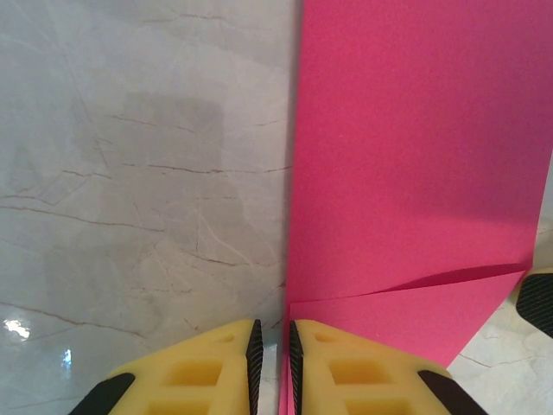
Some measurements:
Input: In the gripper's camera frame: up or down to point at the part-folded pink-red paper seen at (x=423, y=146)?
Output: Up
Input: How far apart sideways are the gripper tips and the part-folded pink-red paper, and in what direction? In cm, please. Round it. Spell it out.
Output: Four centimetres to the right
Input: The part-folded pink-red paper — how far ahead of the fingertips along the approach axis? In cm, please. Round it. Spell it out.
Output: Three centimetres
